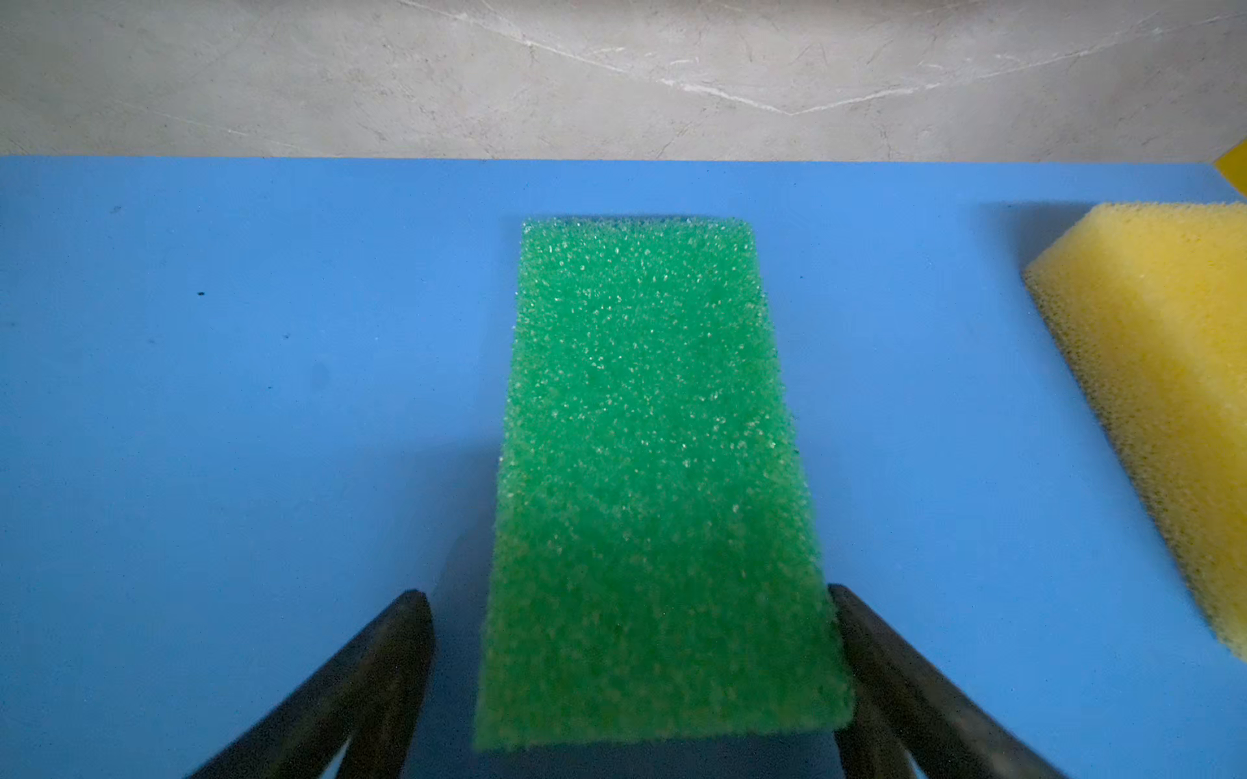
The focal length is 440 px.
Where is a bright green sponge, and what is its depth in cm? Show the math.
Pixel: (647, 471)
Edge pixels: (633, 217), (665, 739)
Size in the image = √((665 − 633)² + (739 − 217)²) = 523 px
Physical size ≈ 11.4 cm
Depth = focal length × physical size ÷ size in the image = 440 × 11.4 ÷ 523 = 9.6 cm
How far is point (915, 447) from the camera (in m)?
0.119
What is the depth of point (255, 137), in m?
0.329
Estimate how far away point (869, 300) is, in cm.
14.0
